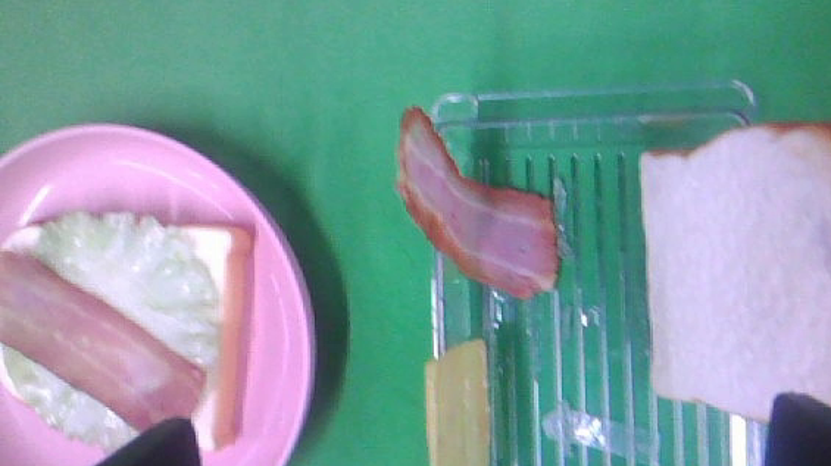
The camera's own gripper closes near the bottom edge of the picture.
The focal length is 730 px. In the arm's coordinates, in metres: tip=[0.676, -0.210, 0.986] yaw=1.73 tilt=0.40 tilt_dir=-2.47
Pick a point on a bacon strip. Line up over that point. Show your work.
Bacon strip: pixel (53, 322)
Spot straight below the gripper: (557, 325)
Gap right in the image: about -0.244 m
Gap up in the image: about -0.003 m
Image right, in the arm's axes = (cos(yaw), sin(yaw)) = (cos(1.73), sin(1.73)) = (-0.159, 0.987)
Image up, in the arm's axes = (-sin(yaw), cos(yaw)) = (-0.987, -0.159)
Move = gap right * image right + gap up * image up = -0.244 * (-0.159, 0.987) + (-0.003) * (-0.987, -0.159) = (0.042, -0.240) m
Target = tip + move = (0.676, -0.210) + (0.042, -0.240) = (0.718, -0.450) m
Distance to move = sqrt(0.042^2 + (-0.240)^2) = 0.244 m
Lined up before the move (within 0.02 m)? 0.244 >= 0.02, so no
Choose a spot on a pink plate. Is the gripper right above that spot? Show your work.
Pink plate: pixel (86, 168)
Spot straight below the gripper: (557, 325)
Gap right in the image: about -0.239 m
Gap up in the image: about 0.074 m
Image right, in the arm's axes = (cos(yaw), sin(yaw)) = (cos(1.73), sin(1.73)) = (-0.159, 0.987)
Image up, in the arm's axes = (-sin(yaw), cos(yaw)) = (-0.987, -0.159)
Move = gap right * image right + gap up * image up = -0.239 * (-0.159, 0.987) + 0.074 * (-0.987, -0.159) = (-0.035, -0.248) m
Target = tip + move = (0.676, -0.210) + (-0.035, -0.248) = (0.641, -0.458) m
Distance to move = sqrt((-0.035)^2 + (-0.248)^2) = 0.250 m
Lined up (within 0.02 m)? 0.250 >= 0.02, so no
